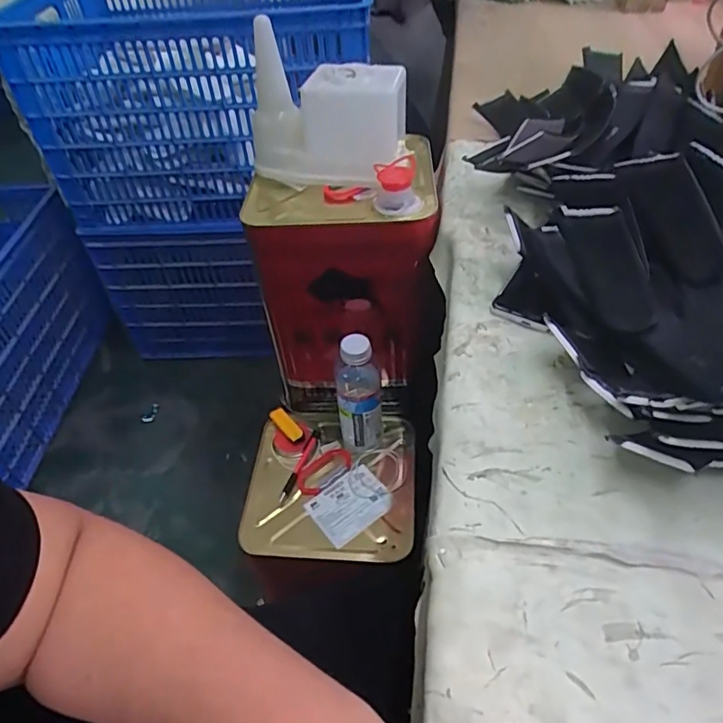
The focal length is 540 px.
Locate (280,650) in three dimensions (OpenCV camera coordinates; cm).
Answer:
(-4.3, 15.2, 28.6)

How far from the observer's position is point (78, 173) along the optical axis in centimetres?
123.2

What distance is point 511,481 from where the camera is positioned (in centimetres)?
39.2

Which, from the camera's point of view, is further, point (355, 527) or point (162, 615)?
point (355, 527)

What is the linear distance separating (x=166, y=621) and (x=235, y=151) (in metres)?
1.061

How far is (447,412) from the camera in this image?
438 millimetres

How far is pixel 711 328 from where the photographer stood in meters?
0.419

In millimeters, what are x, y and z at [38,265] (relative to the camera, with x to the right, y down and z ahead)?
(-820, -243, 1377)

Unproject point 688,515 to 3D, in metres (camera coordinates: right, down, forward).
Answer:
(0.221, 0.104, 0.368)

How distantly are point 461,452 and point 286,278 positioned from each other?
0.391 metres

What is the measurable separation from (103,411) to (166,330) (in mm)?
269

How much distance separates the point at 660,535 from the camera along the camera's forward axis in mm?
357

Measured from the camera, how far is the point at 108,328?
5.046 feet

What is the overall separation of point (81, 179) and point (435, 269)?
3.250 feet

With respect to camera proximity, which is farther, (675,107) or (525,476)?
(675,107)

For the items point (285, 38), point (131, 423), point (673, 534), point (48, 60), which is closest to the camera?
point (673, 534)

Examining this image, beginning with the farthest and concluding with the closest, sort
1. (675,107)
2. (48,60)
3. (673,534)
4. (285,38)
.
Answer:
(48,60), (285,38), (675,107), (673,534)

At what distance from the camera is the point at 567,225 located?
46.7 centimetres

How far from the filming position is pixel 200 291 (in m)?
1.396

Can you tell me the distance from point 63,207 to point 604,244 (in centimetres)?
147.2

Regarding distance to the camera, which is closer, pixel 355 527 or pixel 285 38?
pixel 355 527

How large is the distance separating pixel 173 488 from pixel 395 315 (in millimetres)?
813

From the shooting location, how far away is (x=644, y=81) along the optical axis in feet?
2.143
